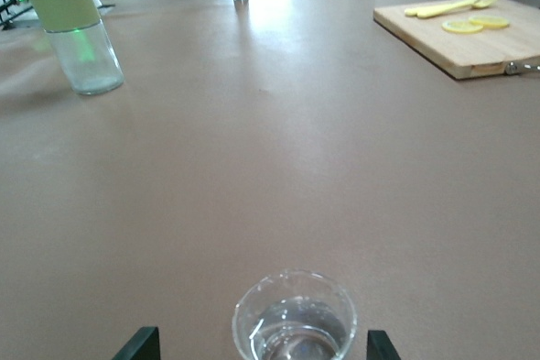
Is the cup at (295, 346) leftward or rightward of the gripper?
right

